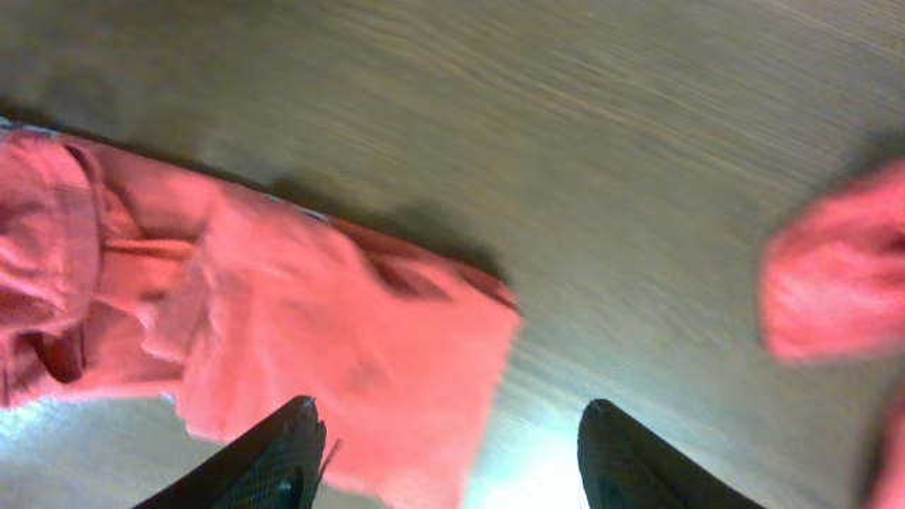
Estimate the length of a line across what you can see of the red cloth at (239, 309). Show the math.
Actual span ≈ 14.6 cm
Opposite edges: (207, 437), (269, 197)
Span in pixels = √((269 − 207)² + (437 − 197)²) = 248 px
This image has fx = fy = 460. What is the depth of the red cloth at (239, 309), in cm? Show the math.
Depth = focal length × actual span / span in pixels = 460 × 14.6 / 248 = 27.1 cm
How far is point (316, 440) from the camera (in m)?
0.093
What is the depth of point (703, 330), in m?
0.286
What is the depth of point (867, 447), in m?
0.288
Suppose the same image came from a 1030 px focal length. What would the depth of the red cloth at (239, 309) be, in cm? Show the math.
Depth = focal length × actual span / span in pixels = 1030 × 14.6 / 248 = 60.6 cm
